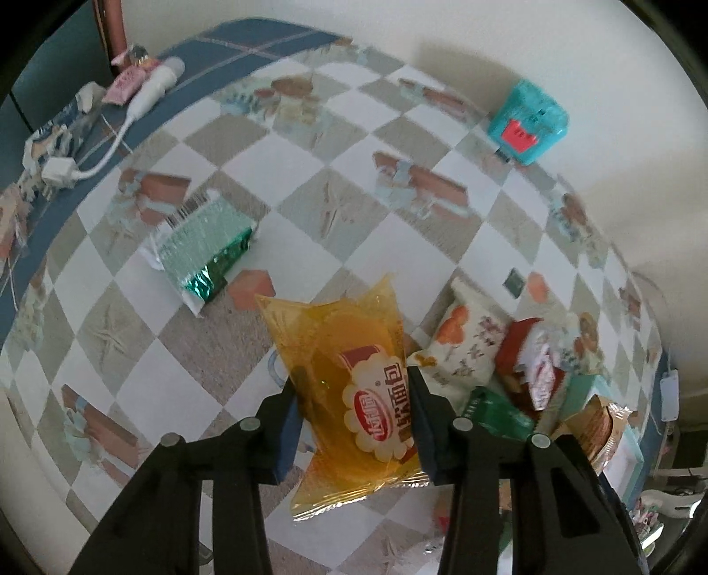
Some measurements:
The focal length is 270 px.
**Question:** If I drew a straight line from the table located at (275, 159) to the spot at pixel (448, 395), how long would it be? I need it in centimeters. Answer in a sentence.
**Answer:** The segment joining the table located at (275, 159) and the spot at pixel (448, 395) has a length of 22.3 cm.

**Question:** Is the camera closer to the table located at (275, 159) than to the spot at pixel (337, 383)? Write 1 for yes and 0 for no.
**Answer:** 0

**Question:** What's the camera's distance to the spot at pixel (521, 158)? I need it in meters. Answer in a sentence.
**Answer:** The camera sees the spot at pixel (521, 158) at a depth of 0.258 m.

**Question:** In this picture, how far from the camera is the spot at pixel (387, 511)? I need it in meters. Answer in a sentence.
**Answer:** The z-distance from the camera to the spot at pixel (387, 511) is 0.148 m.

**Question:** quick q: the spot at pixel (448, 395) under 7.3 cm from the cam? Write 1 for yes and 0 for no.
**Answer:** 0

